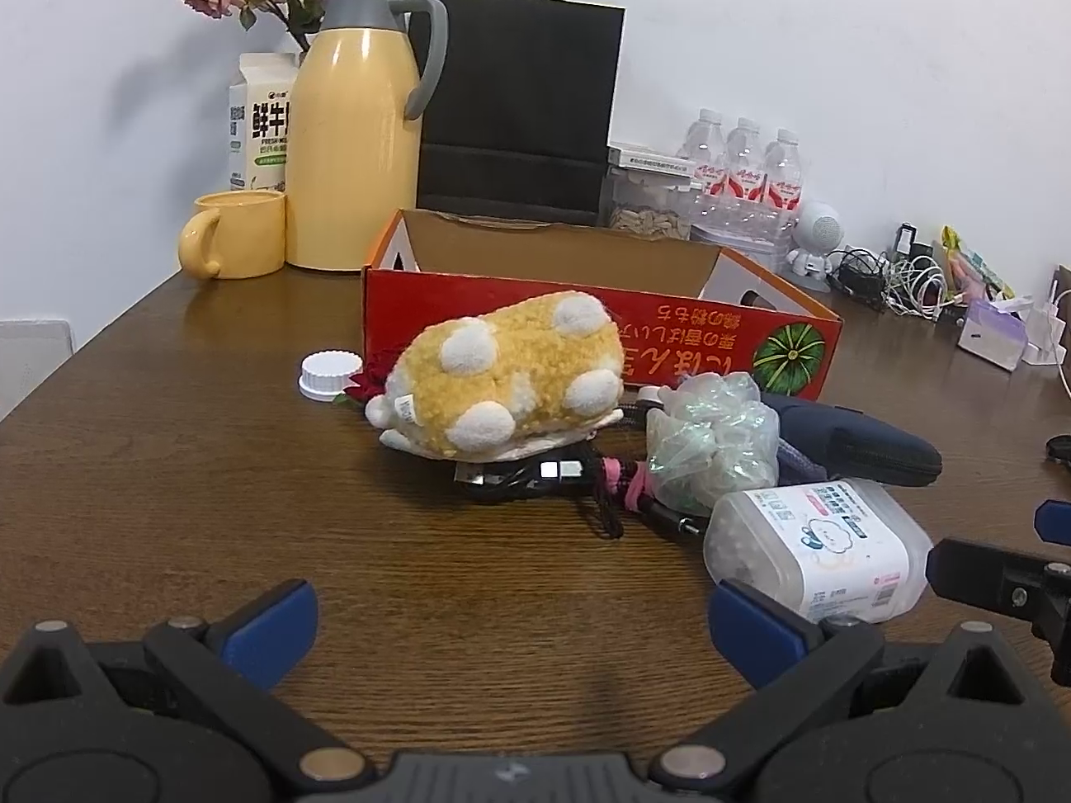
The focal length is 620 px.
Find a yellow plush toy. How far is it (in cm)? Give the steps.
Position in the image: (516, 382)
Edge pixels: (369, 420), (622, 352)
Apparent size = sqrt((622 - 369)^2 + (420 - 352)^2) = 262 px
Real size ≈ 11.1 cm
Depth = focal length * real size / apparent size = 620 * 11.1 / 262 = 26.3 cm
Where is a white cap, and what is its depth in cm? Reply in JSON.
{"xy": [327, 370], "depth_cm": 35.0}
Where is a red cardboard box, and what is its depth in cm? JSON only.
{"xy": [694, 307], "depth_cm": 37.4}
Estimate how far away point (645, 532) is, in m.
0.276
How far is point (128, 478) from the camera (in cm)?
26.1
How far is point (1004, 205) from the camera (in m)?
0.842
